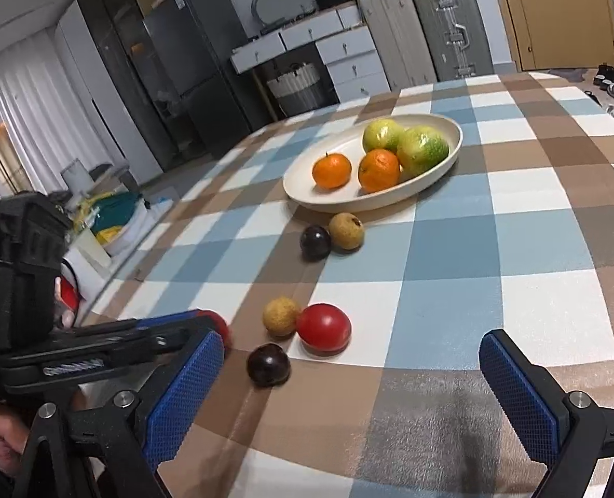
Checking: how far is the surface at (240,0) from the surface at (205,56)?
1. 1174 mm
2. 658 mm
2. 658 mm

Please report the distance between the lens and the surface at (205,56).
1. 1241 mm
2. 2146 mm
2. 2146 mm

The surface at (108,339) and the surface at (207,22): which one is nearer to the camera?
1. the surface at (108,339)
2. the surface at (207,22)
1. the surface at (108,339)

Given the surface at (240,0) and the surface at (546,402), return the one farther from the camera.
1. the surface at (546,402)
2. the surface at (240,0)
2. the surface at (240,0)

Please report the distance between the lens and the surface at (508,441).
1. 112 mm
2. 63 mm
1. 112 mm

